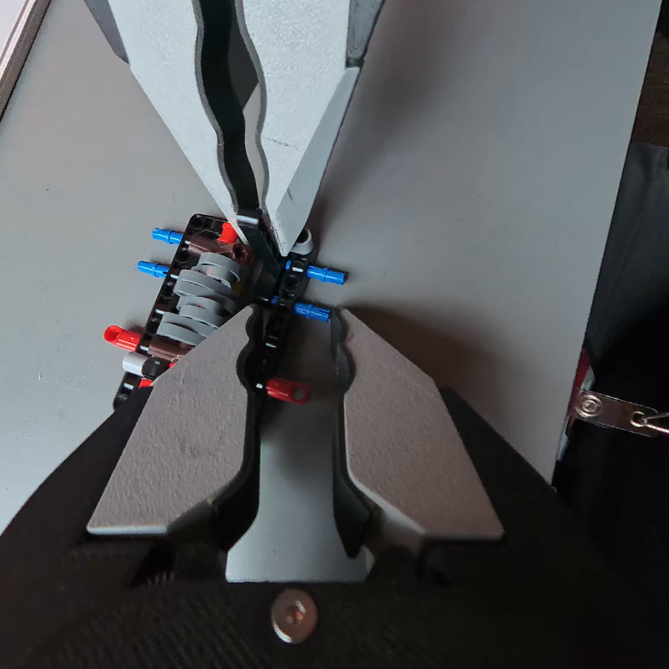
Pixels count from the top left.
What's the z-distance of the spot at column 340, row 614 from the camera? No need to be exact.

0.05 m

the depth at the spot at column 207, row 197? No need to be exact.

0.17 m

Looking at this photo, is the spot at column 350, row 56 or the spot at column 130, row 251 farther from where the picture was taken?

The spot at column 130, row 251

For this image, determine the depth of the spot at column 90, row 418. No need to be exact.

0.15 m

What's the distance from my viewpoint to the spot at column 51, row 281? No need to be exact.

0.16 m

